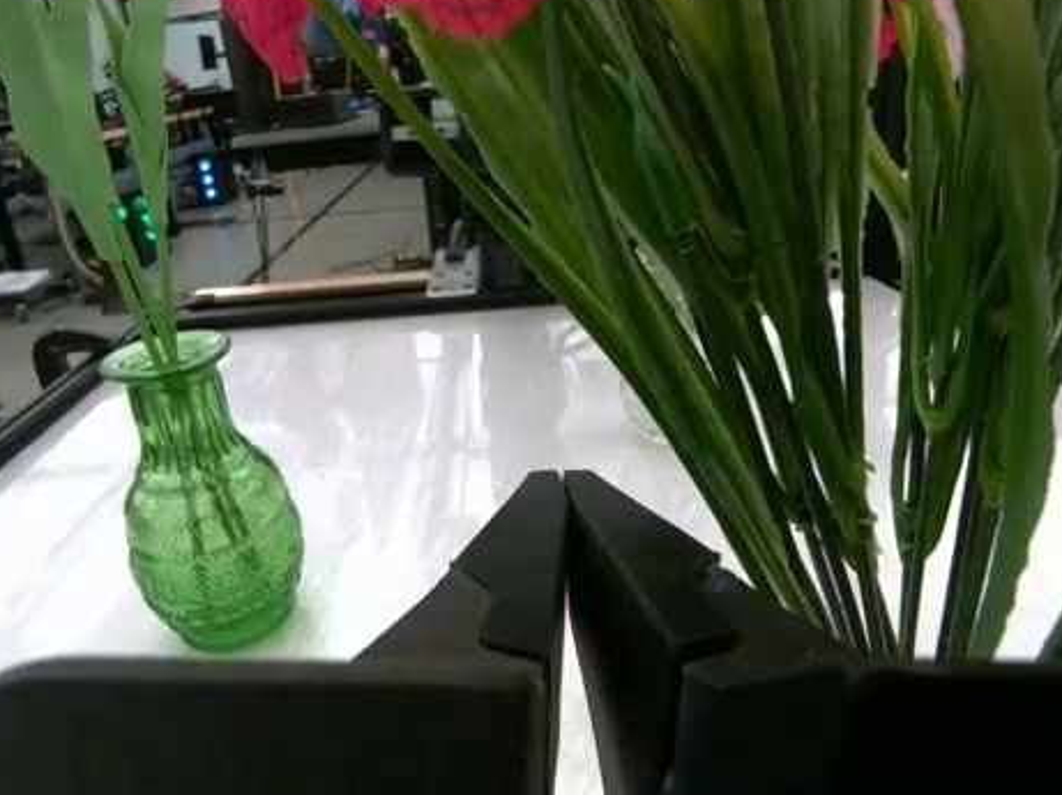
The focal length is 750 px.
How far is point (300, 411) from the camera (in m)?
0.535
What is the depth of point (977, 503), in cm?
11.3
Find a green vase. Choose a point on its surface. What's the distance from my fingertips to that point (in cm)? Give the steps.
Where the fingertips would meet: at (566, 518), depth ~ 11.0 cm
Green vase: at (210, 510), depth ~ 30.0 cm
Forward = object depth - fingertip depth = 30.0 - 11.0 = 19.0 cm
Right of the fingertips ~ -12.5 cm
Down from the fingertips ~ 3.0 cm
Straight-line distance = sqrt(forward**2 + right**2 + down**2) = sqrt(19.0**2 + (-12.5)**2 + 3.0**2) = 22.9 cm
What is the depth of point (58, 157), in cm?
22.7
